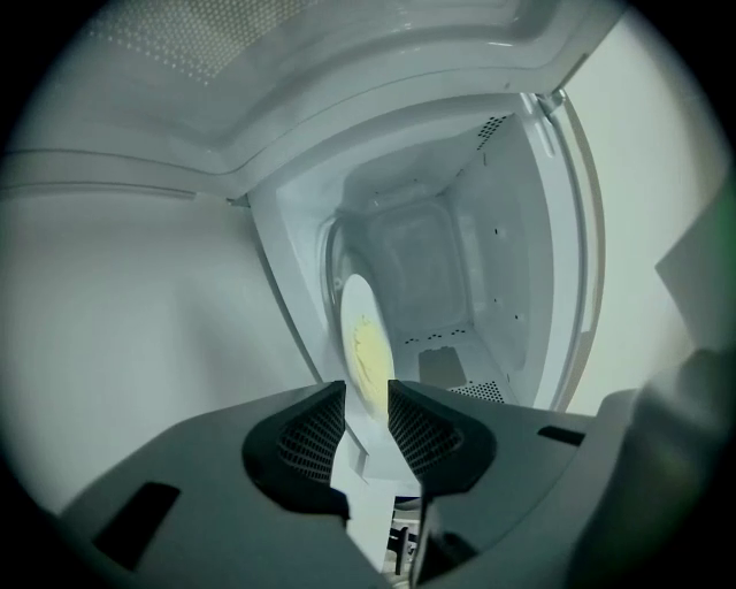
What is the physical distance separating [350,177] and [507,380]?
0.318 meters

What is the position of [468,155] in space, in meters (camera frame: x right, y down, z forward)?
(0.100, -0.137, 0.129)

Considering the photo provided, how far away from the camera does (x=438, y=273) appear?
32.5 centimetres

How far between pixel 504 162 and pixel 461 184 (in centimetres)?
11.5

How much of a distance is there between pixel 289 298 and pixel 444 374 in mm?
247

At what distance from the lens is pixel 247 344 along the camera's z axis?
0.115 metres

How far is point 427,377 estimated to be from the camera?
0.252 metres

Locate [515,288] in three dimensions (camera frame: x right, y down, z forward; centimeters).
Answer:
(17.9, -0.9, 17.2)

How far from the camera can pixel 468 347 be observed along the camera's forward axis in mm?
279

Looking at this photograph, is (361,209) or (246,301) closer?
(246,301)

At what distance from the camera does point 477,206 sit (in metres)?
0.193

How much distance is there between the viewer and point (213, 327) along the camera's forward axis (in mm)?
93

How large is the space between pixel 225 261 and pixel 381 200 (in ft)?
0.828

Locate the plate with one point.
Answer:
(367, 345)

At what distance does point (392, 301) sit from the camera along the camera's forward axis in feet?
1.165

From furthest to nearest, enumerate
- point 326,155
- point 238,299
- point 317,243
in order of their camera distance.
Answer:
point 317,243
point 238,299
point 326,155

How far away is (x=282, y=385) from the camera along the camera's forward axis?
0.134 metres
